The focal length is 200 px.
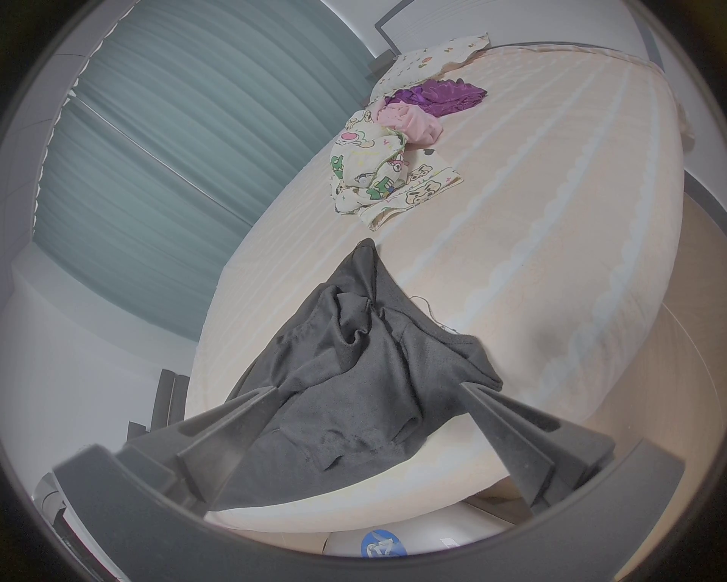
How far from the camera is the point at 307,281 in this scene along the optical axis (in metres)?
0.321

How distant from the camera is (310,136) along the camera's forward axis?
123.4cm

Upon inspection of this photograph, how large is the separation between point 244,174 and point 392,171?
153.3 cm

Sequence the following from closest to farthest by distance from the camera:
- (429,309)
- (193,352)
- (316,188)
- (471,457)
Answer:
(471,457) < (429,309) < (316,188) < (193,352)

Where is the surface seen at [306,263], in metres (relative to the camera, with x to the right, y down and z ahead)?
(-0.105, -0.052, 0.356)

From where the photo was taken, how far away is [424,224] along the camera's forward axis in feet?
0.703

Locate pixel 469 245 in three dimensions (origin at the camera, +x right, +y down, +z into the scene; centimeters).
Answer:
(9.8, -4.2, 16.5)

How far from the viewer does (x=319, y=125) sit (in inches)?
47.44

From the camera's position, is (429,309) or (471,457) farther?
(429,309)

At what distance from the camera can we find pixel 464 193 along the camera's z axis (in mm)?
197

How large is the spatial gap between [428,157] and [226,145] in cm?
158.0

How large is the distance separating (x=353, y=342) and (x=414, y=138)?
0.334 m

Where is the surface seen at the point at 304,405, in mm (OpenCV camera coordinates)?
(-58, 112, 173)

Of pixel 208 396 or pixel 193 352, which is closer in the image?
pixel 208 396

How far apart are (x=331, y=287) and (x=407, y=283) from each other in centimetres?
8.9

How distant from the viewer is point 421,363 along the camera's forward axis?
0.128m

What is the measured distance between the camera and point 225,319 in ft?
1.892

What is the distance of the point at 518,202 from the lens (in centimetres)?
14.8

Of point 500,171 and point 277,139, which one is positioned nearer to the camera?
point 500,171

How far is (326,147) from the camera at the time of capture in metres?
0.952

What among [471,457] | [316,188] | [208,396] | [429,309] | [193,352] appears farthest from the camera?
[193,352]

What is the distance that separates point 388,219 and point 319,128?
1.539 metres

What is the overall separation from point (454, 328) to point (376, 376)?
71mm
